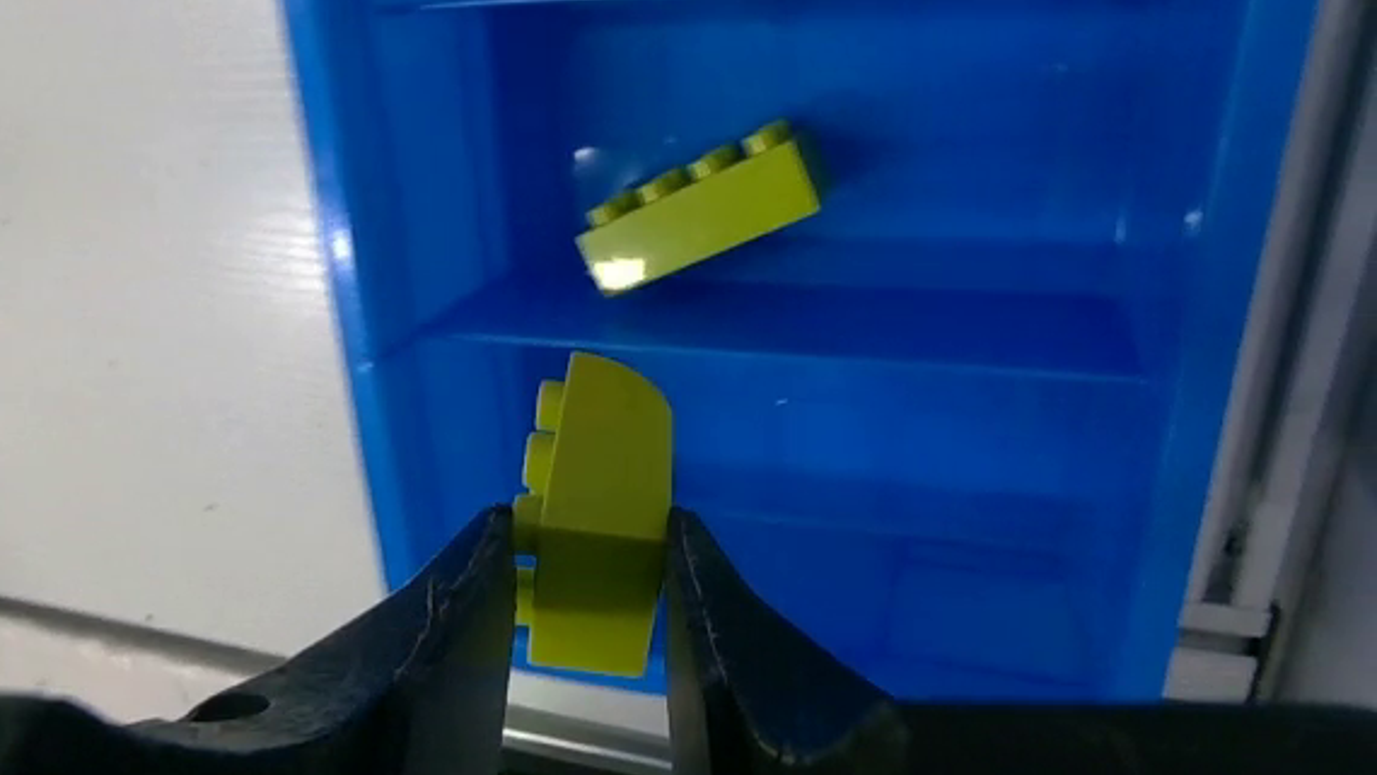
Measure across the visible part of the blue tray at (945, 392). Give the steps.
Real span ≈ 19.5 cm
Edges: (332, 266), (1255, 266)
Span in pixels = 1255 - 332 = 923 px
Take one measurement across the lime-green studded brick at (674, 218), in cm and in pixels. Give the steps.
Real span ≈ 6.5 cm
Edges: (583, 256), (806, 164)
Span in pixels = √((806 - 583)² + (256 - 164)²) = 241 px
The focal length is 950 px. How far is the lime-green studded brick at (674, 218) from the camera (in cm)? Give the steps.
Depth = focal length · real span / span in pixels = 950 · 6.5 / 241 = 25.6 cm
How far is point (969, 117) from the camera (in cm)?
24.8
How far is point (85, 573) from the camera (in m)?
0.449
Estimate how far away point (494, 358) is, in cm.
30.0
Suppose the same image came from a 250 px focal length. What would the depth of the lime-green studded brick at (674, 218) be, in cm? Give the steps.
Depth = focal length · real span / span in pixels = 250 · 6.5 / 241 = 6.7 cm
